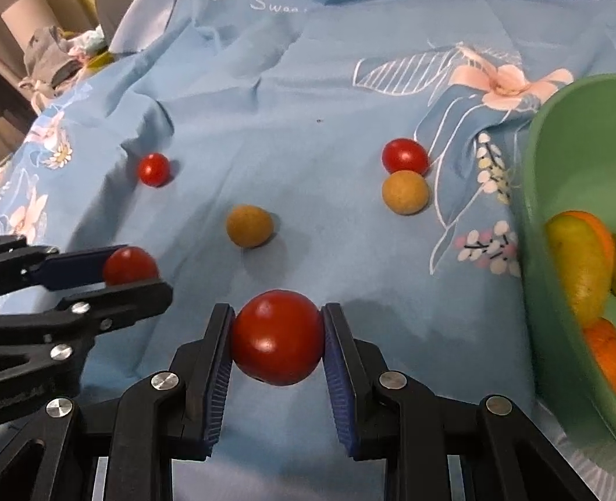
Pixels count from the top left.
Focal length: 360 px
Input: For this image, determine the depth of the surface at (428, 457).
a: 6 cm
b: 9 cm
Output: a
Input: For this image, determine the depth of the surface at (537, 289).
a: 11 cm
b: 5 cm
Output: a
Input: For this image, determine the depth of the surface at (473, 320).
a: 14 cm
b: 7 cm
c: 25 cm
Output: a
